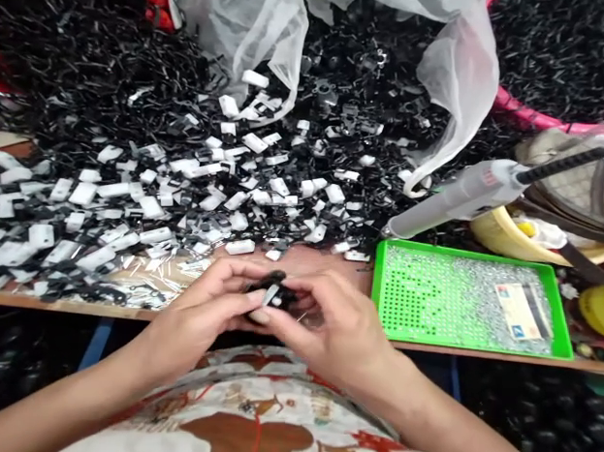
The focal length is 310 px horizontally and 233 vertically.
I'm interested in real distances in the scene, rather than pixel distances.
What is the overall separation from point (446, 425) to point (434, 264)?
0.732ft

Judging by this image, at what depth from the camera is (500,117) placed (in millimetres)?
423

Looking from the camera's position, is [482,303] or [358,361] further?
[482,303]

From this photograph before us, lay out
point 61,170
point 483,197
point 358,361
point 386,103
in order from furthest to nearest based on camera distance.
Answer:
point 386,103 → point 61,170 → point 358,361 → point 483,197

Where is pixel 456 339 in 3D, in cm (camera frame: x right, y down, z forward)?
(18.8, 18.1, 37.0)

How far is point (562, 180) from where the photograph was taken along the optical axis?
0.355 m

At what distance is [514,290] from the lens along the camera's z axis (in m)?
0.397

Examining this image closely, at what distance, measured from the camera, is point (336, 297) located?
241mm

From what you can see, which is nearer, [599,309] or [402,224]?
[402,224]

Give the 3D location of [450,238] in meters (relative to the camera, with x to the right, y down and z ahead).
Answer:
(0.209, 0.023, 0.414)

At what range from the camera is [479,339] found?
0.375 meters

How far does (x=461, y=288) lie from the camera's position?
395 millimetres

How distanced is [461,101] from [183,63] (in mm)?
351

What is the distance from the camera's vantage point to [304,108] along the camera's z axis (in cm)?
38.7

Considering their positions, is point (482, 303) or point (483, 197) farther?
point (482, 303)

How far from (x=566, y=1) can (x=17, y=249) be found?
31.09 inches

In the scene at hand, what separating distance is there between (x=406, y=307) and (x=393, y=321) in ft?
0.094

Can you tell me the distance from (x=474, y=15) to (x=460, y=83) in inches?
4.08

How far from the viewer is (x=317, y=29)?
1.372ft

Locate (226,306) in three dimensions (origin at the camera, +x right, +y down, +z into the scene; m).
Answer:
(-0.053, 0.077, 0.235)

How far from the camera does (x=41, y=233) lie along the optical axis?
331mm

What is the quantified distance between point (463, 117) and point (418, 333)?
1.164ft

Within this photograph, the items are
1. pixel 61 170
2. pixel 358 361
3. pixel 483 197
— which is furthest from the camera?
pixel 61 170
